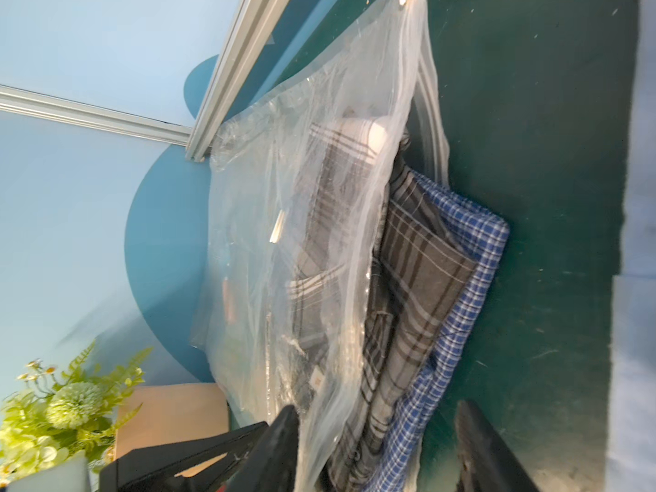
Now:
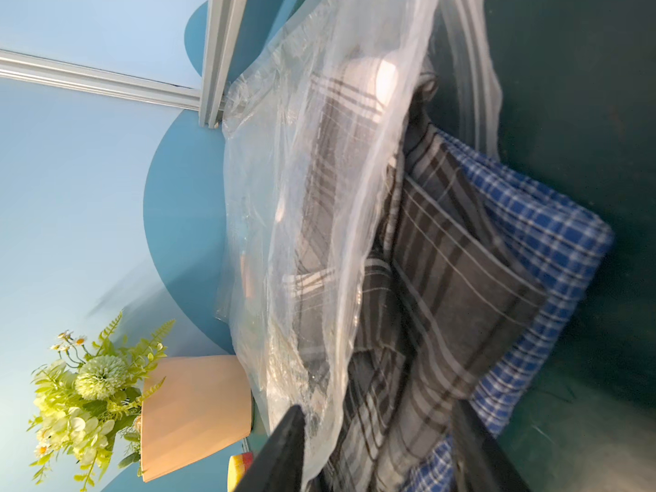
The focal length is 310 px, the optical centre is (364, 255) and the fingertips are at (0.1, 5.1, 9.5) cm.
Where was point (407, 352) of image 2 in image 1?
[394, 313]
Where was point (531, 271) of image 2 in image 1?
[467, 252]
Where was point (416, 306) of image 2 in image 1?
[398, 285]
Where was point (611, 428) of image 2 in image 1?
[518, 349]
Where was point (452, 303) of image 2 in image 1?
[422, 276]
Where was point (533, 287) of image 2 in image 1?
[468, 258]
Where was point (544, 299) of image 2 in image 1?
[475, 266]
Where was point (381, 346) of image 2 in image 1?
[375, 313]
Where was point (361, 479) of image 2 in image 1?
[358, 422]
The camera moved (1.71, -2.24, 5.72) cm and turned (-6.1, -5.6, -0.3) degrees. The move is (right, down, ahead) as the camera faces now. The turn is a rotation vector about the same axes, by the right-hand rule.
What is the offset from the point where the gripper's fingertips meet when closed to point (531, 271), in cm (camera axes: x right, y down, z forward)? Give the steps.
In image 1: (467, 252)
Lens distortion: small
With the camera's turn undone = (467, 252) rotated by (6.1, 5.6, 0.3) degrees = (503, 219)
Disparity in y = 219 - 271 = -52 px
Pixels from centre = 219 - 255 = -36 px
Depth = (focal length · move down - pixels from centre · move ahead) / disparity = (310 · (-2.24) - (-36) · 5.72) / (-52) = (-694.4 - (-205.92)) / (-52) = -488.48 / (-52) = 9.4 cm
Right of the camera = (x - centre x) · depth / focal length = (531 - 364) · 9.4 / 310 = 5.1 cm
Down from the camera = (y - centre y) · depth / focal length = (271 - 255) · 9.4 / 310 = 0.5 cm
Offset = (right, down, depth) - fingertips = (5.1, 0.5, 9.4) - (0.1, 5.1, 9.5) = (5.0, -4.6, -0.1) cm
Between the fingers? no
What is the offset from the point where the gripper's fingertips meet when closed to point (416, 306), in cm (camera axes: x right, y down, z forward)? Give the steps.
In image 1: (398, 285)
Lens distortion: small
With the camera's turn undone = (398, 285) rotated by (6.1, 5.6, 0.3) degrees = (429, 252)
Disparity in y = 252 - 306 = -54 px
Pixels from centre = 252 - 255 = -3 px
Depth = (focal length · move down - pixels from centre · move ahead) / disparity = (310 · (-2.24) - (-3) · 5.72) / (-54) = (-694.4 - (-17.16)) / (-54) = -677.24 / (-54) = 12.5 cm
Right of the camera ≈ 2.1 cm
Down from the camera ≈ 1.9 cm
Offset = (right, down, depth) - fingertips = (2.1, 1.9, 12.5) - (0.1, 5.1, 9.5) = (2.0, -3.2, 3.0) cm
Between the fingers? no
